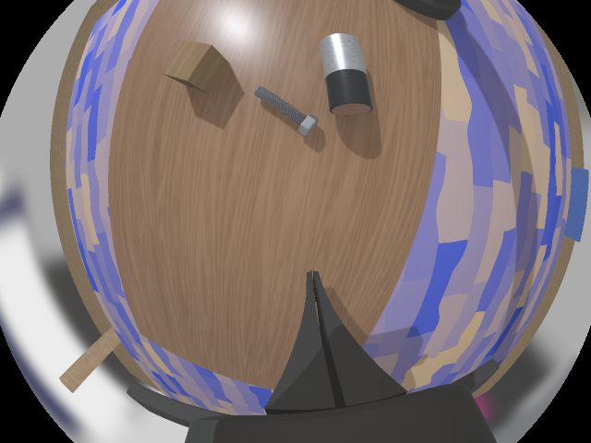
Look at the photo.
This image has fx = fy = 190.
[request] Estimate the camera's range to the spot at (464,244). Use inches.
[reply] Around 4.8 inches
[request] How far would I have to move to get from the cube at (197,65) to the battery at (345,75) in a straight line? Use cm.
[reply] Around 9.1 centimetres
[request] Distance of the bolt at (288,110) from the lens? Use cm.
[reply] Around 10.6 centimetres
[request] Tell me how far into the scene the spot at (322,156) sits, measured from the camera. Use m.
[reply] Around 0.120 metres
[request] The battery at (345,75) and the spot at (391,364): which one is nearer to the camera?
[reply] The battery at (345,75)
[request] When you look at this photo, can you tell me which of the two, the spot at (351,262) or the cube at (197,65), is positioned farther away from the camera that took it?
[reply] The spot at (351,262)
